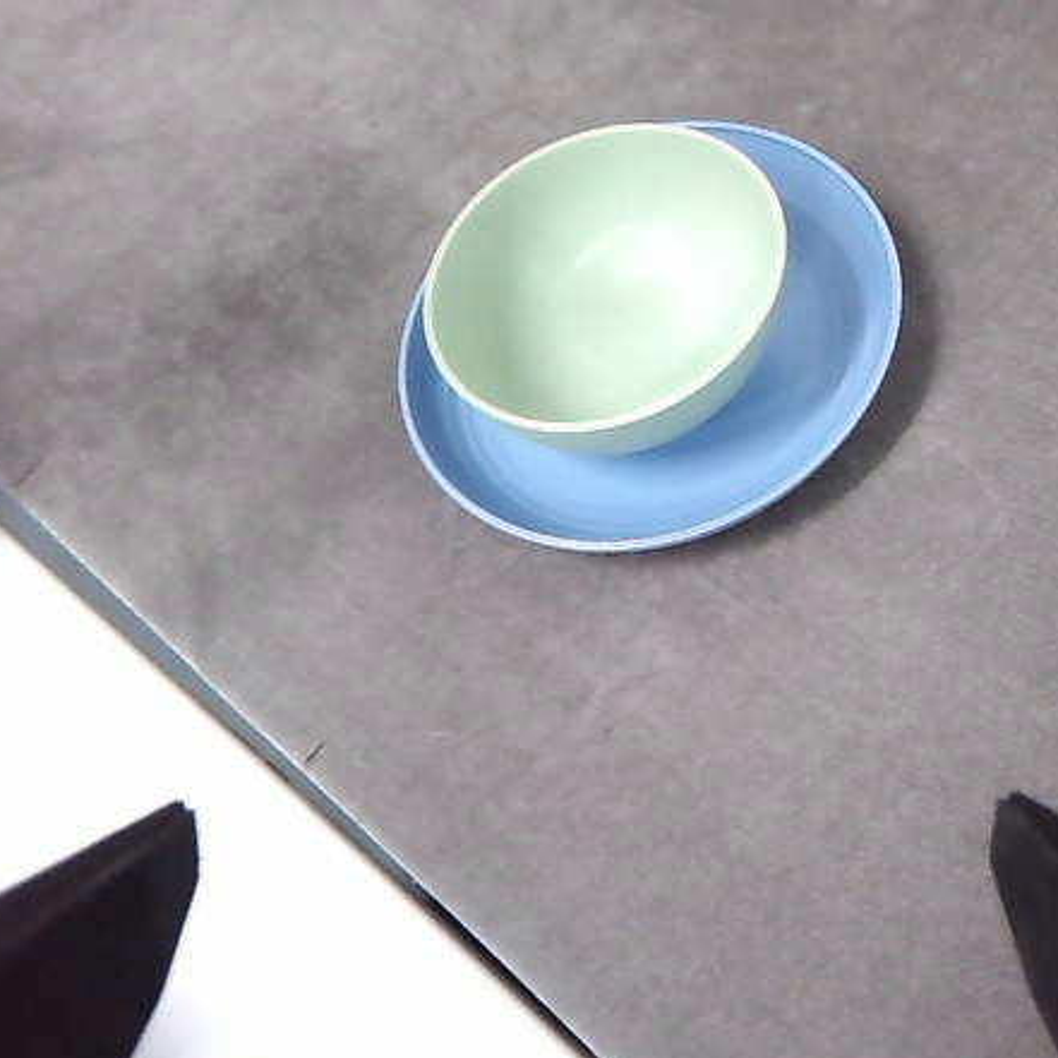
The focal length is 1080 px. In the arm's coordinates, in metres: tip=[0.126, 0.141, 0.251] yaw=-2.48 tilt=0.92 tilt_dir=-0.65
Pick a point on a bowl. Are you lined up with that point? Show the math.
Bowl: pixel (605, 281)
Where the gripper would land, going straight down: (843, 1045)
Offset right in the image ≈ -0.063 m
Offset up in the image ≈ 0.289 m
Image right, in the arm's axes = (cos(yaw), sin(yaw)) = (cos(-2.48), sin(-2.48)) = (-0.789, -0.614)
Image up, in the arm's axes = (-sin(yaw), cos(yaw)) = (0.614, -0.789)
Move = offset right * image right + offset up * image up = -0.063 * (-0.789, -0.614) + 0.289 * (0.614, -0.789) = (0.227, -0.189) m
New position = tip + move = (0.126, 0.141) + (0.227, -0.189) = (0.353, -0.048) m
Distance to move = sqrt(0.227^2 + (-0.189)^2) = 0.295 m
Lined up (within 0.02 m)? 0.295 >= 0.02, so no
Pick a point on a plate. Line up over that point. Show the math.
Plate: pixel (675, 493)
Where the gripper would land, going straight down: (843, 1045)
Offset right in the image ≈ -0.040 m
Offset up in the image ≈ 0.188 m
Image right, in the arm's axes = (cos(yaw), sin(yaw)) = (cos(-2.48), sin(-2.48)) = (-0.789, -0.614)
Image up, in the arm's axes = (-sin(yaw), cos(yaw)) = (0.614, -0.789)
Move = offset right * image right + offset up * image up = -0.040 * (-0.789, -0.614) + 0.188 * (0.614, -0.789) = (0.147, -0.124) m
New position = tip + move = (0.126, 0.141) + (0.147, -0.124) = (0.273, 0.017) m
Distance to move = sqrt(0.147^2 + (-0.124)^2) = 0.192 m
Lined up before moving (within 0.02 m)? 0.192 >= 0.02, so no
